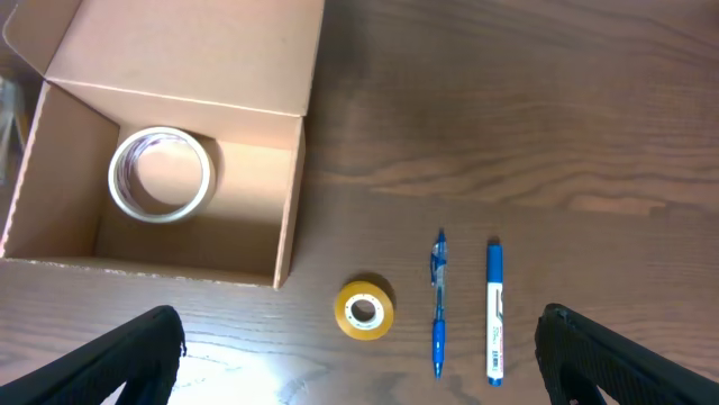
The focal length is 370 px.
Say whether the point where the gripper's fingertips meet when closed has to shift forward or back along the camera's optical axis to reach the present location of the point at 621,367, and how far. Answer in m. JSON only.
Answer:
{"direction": "back", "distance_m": 0.029}

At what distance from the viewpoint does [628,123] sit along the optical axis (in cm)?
42.5

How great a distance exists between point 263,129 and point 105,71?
123 millimetres

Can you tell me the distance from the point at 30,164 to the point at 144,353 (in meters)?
0.27

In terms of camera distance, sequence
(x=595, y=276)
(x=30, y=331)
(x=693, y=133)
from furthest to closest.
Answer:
1. (x=693, y=133)
2. (x=595, y=276)
3. (x=30, y=331)

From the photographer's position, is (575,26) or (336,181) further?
(575,26)

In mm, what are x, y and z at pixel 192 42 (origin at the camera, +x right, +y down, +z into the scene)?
(-133, -128, 294)

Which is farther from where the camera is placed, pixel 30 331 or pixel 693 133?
pixel 693 133

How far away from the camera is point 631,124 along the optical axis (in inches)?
16.73

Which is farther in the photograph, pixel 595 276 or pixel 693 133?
pixel 693 133

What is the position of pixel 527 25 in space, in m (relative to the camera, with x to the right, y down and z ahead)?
(0.201, -0.206, 0.426)

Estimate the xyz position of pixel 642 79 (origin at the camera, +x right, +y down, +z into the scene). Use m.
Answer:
(0.343, -0.145, 0.434)

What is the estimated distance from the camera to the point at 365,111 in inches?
15.44

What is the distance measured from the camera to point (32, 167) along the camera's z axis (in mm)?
265

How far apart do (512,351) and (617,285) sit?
0.14 m

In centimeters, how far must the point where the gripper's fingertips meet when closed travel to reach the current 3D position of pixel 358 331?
27.0

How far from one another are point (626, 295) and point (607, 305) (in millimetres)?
26

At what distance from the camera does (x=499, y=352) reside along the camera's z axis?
0.36 meters

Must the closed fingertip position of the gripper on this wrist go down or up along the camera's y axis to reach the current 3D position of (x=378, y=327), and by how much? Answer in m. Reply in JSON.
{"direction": "down", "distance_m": 0.087}

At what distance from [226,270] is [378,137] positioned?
0.20 metres

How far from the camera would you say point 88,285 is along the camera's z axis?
34.3cm

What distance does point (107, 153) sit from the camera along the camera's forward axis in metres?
0.35

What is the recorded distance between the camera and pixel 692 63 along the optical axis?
444mm

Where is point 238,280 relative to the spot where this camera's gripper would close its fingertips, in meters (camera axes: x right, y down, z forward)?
(-0.089, 0.026, 0.181)

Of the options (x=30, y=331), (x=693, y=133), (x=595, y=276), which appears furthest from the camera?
(x=693, y=133)

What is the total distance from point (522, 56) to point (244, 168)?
338mm

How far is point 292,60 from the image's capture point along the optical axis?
0.990 ft
